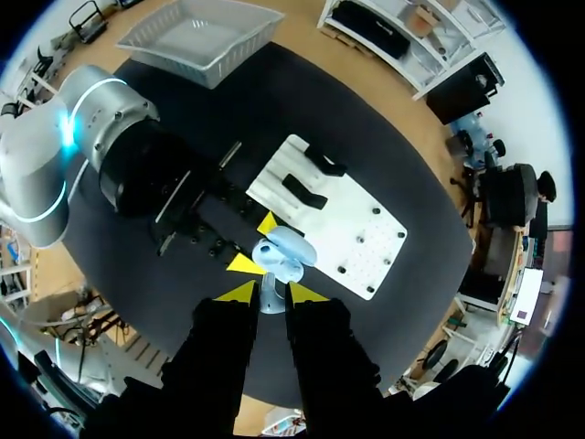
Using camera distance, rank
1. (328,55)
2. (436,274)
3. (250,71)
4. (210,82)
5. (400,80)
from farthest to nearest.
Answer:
(400,80) → (328,55) → (436,274) → (250,71) → (210,82)

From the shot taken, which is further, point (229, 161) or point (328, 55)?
point (328, 55)

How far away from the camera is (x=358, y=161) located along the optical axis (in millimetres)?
325

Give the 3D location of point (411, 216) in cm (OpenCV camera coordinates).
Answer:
(27.7, 0.5, 34.0)

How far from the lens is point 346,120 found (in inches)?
12.82

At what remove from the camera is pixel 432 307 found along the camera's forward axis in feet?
1.16

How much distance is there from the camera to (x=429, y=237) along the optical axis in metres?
0.35

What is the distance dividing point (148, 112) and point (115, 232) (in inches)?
9.72

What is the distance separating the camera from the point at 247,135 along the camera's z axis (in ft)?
0.98

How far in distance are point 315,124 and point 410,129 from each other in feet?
4.78

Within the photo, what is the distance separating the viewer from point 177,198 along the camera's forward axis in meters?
0.15

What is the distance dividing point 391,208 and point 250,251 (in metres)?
0.27

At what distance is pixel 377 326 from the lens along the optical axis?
12.75 inches

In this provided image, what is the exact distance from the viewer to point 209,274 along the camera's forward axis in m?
0.28

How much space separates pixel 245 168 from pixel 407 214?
0.33 metres

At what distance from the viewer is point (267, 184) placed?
0.964 feet

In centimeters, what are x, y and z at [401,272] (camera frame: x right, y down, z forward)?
(25.4, 12.2, 33.4)

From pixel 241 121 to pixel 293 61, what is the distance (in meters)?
0.19

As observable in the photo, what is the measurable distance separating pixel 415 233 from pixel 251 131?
0.39 meters

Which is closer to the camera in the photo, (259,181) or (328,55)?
(259,181)

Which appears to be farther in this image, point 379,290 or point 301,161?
point 379,290

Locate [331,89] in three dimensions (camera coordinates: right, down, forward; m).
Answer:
(0.104, -0.253, 0.325)

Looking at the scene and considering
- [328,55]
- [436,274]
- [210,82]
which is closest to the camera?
[210,82]
